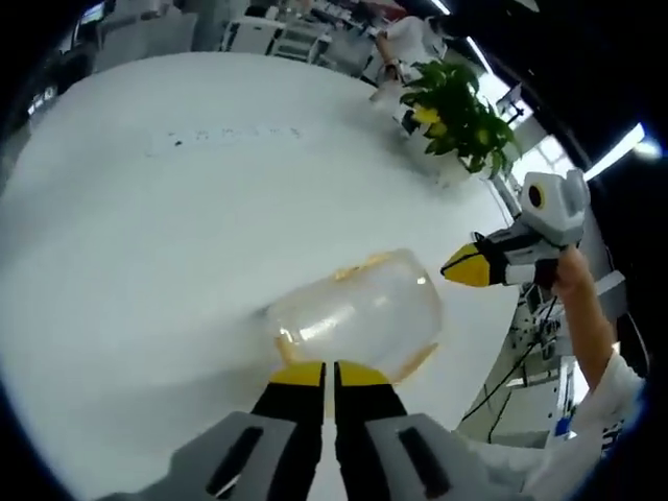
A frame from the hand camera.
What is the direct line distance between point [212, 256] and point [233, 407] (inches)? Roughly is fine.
~6 in
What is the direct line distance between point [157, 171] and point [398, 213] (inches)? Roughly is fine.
~16 in
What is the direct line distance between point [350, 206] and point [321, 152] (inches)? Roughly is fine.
~5 in
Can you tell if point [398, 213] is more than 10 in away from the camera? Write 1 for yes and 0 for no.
1
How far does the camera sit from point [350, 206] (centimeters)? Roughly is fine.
~34 cm
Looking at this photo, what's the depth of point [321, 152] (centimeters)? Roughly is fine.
~37 cm
